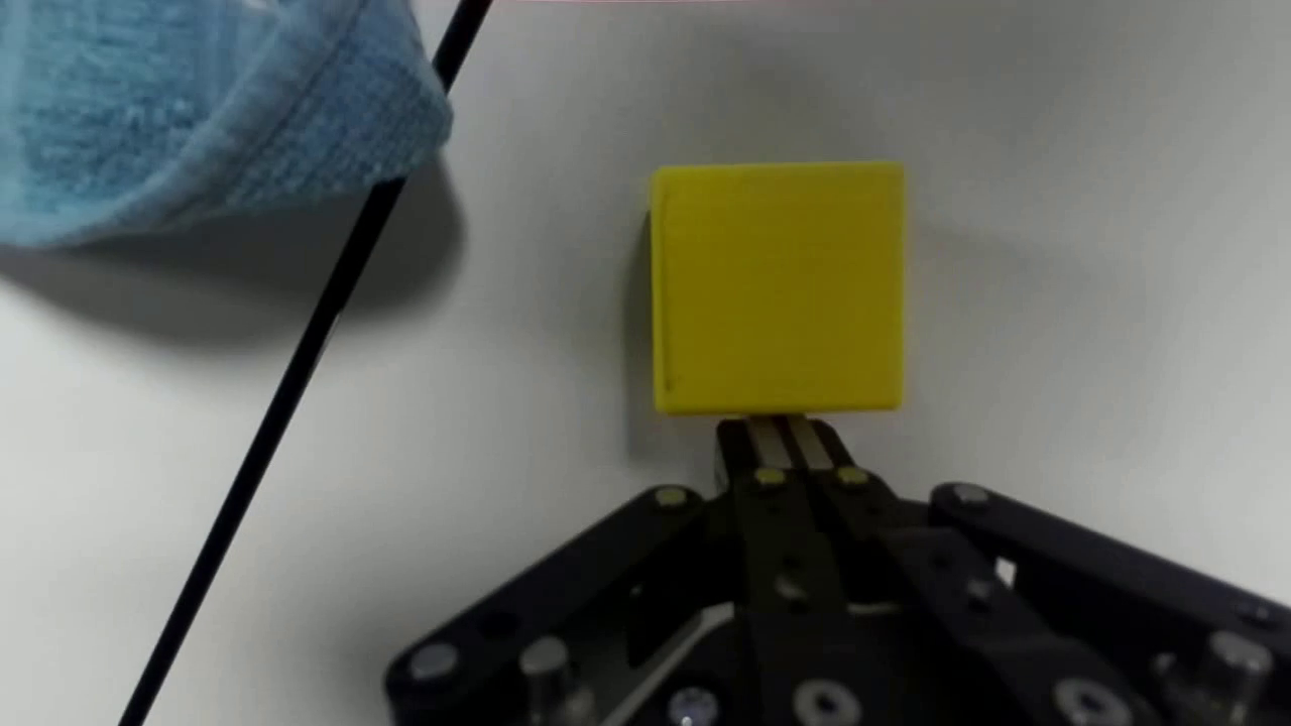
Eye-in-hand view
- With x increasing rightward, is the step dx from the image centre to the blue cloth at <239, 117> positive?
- no
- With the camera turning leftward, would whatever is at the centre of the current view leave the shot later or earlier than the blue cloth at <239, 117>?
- earlier
